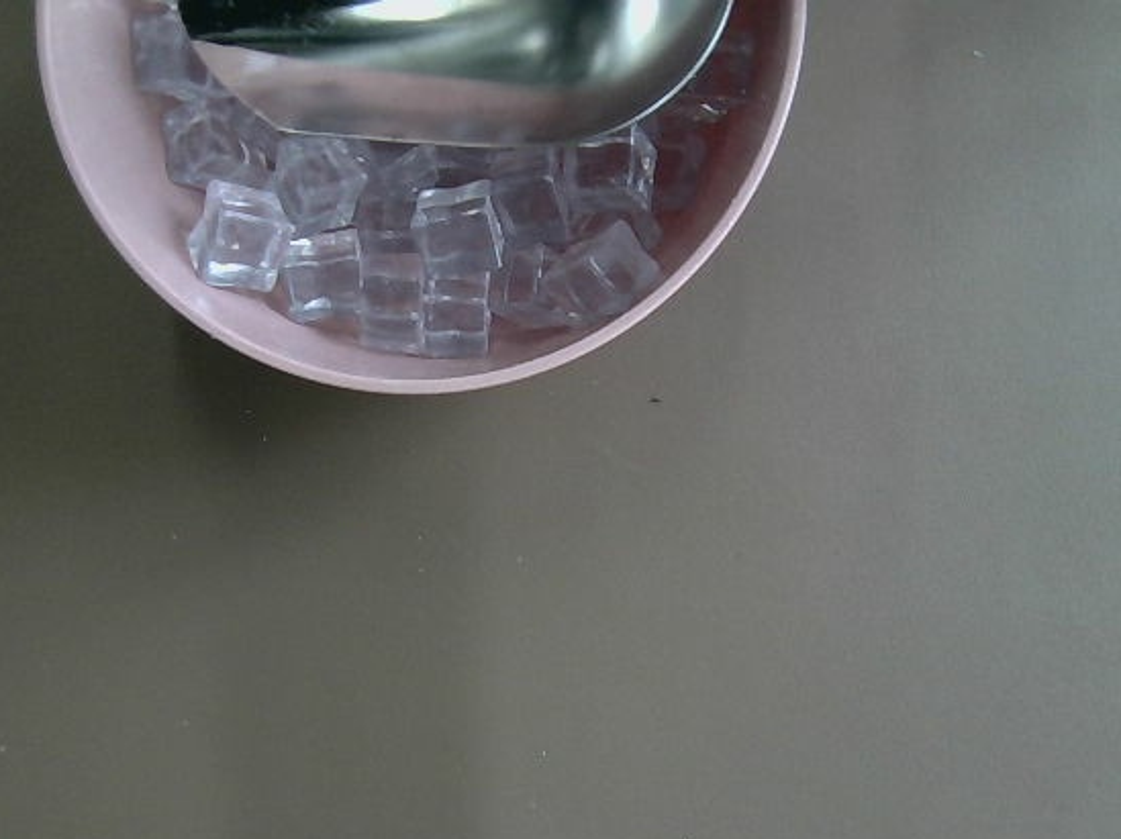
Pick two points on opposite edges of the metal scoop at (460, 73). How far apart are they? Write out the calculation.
True size ≈ 13.1 cm
Edge pixels: (215, 73), (691, 73)
Size in pixels = 691 - 215 = 476 px
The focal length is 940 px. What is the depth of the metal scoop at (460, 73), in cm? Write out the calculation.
Distance from the camera = focal length × true size / size in pixels = 940 × 13.1 / 476 = 25.9 cm
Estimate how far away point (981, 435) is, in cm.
33.2
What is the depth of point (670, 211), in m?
0.292
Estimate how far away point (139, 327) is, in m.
0.345
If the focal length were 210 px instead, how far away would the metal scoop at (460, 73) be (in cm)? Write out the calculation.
Distance from the camera = focal length × true size / size in pixels = 210 × 13.1 / 476 = 5.8 cm
